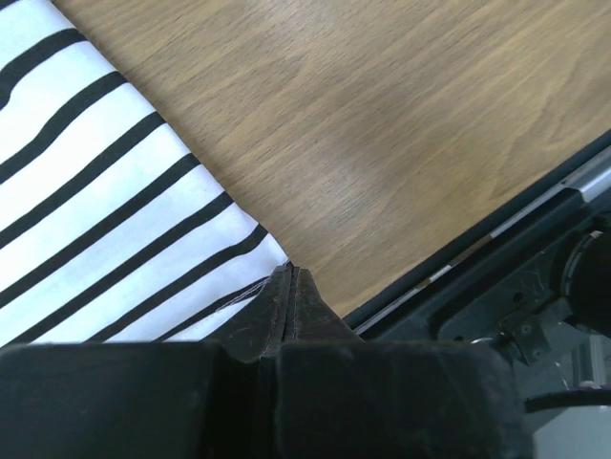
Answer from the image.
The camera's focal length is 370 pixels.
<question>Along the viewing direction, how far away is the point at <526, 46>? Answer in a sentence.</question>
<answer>From where the picture was taken, the point at <526, 46> is about 17.5 centimeters away.</answer>
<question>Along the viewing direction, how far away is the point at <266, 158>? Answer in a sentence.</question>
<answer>From where the picture was taken, the point at <266, 158> is about 16.3 centimeters away.</answer>
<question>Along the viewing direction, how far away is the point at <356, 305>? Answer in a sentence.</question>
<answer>From where the picture was taken, the point at <356, 305> is about 19.0 centimeters away.</answer>
